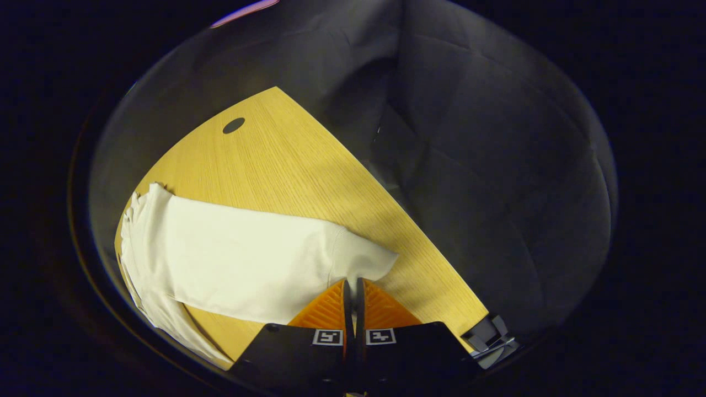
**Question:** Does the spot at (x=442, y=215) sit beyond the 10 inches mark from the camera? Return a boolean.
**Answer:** true

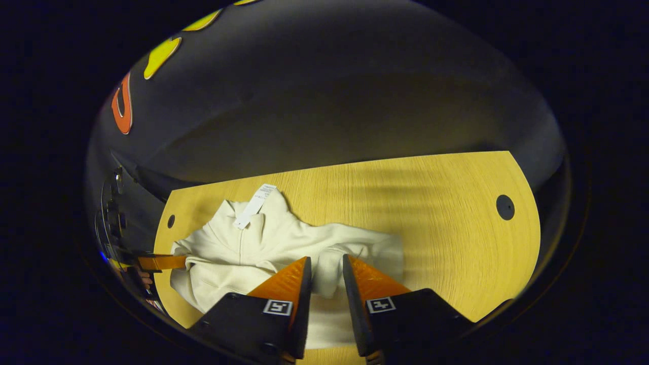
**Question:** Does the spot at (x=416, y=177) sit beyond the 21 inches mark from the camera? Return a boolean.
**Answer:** false

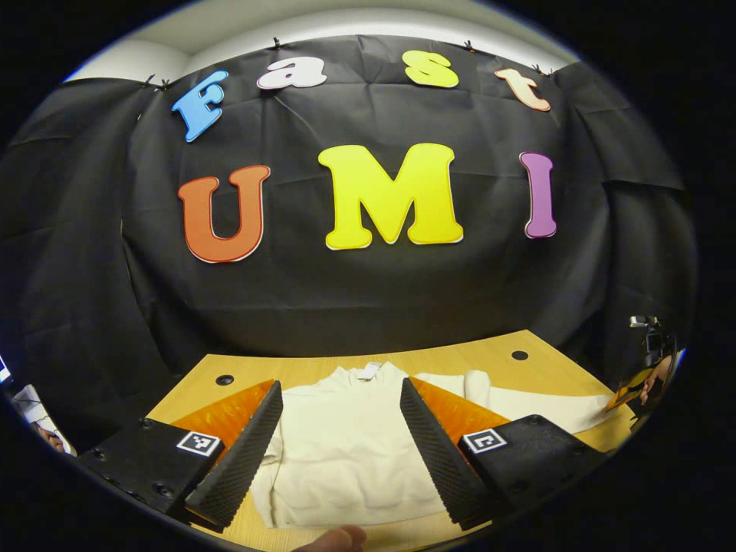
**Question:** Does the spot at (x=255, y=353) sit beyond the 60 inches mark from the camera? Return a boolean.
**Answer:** false

